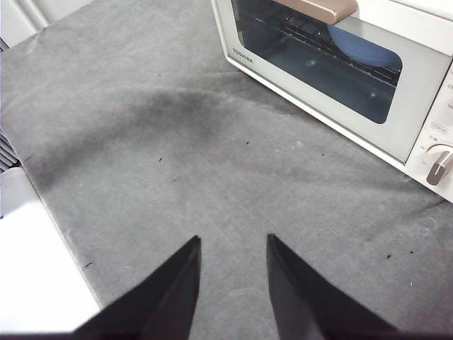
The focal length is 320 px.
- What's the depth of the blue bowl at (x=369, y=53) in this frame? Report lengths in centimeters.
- Approximately 28.0 centimeters
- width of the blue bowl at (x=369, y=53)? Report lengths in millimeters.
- Approximately 21 millimeters
